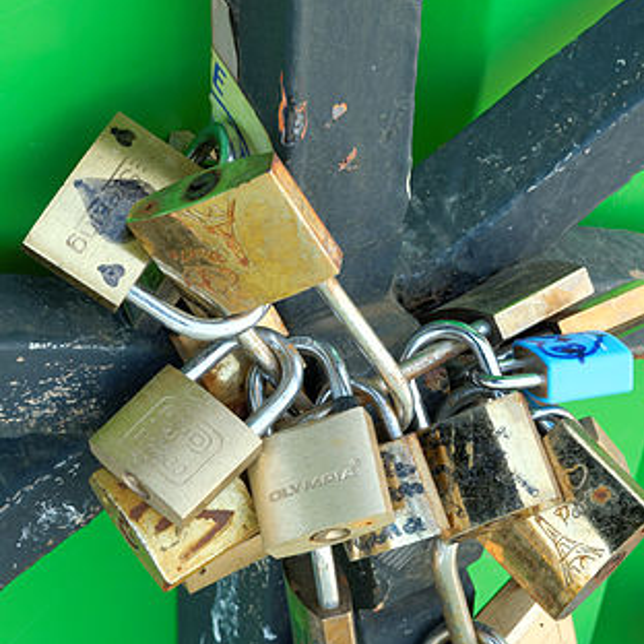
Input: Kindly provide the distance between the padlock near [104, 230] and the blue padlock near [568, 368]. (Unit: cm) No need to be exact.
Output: approx. 14 cm
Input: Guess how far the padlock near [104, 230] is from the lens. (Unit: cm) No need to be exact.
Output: approx. 42 cm
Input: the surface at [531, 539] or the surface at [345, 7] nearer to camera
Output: the surface at [345, 7]
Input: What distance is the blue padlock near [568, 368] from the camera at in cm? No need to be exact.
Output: approx. 45 cm
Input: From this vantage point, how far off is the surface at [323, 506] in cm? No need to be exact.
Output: approx. 42 cm
